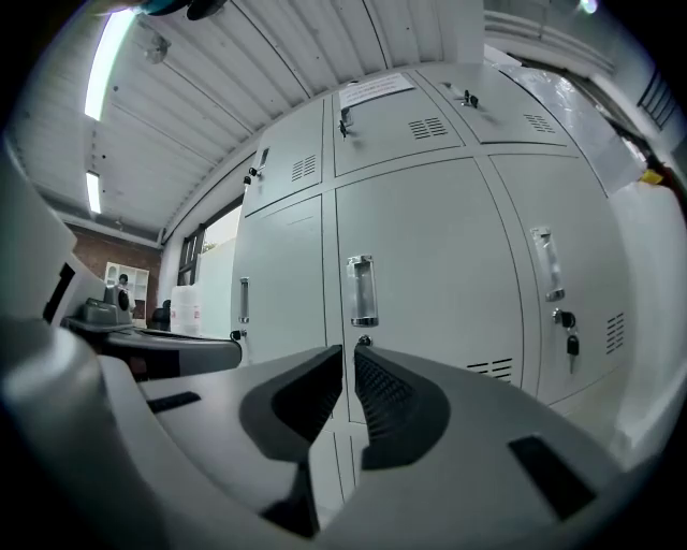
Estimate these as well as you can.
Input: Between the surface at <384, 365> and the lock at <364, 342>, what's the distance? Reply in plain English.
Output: The distance is about 15.7 cm.
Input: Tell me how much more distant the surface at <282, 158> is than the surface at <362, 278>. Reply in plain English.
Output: The surface at <282, 158> is farther by 15.0 cm.
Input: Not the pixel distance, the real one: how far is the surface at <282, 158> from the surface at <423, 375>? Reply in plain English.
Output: It's about 54.5 cm.
